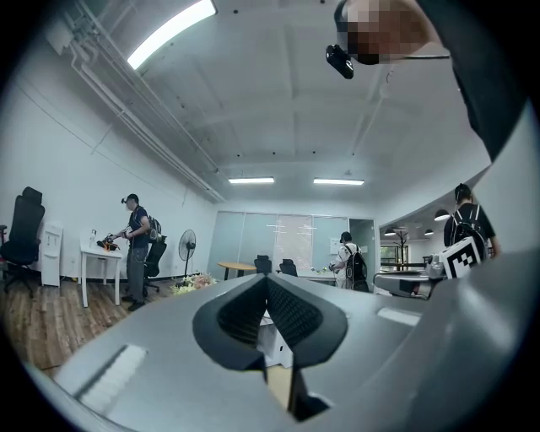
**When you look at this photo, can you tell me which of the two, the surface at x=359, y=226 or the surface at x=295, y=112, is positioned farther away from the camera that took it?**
surface at x=359, y=226

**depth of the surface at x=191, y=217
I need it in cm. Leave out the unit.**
350

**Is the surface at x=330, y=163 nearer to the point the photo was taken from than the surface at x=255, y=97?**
No.

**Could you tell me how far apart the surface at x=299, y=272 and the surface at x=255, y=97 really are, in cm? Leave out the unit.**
405

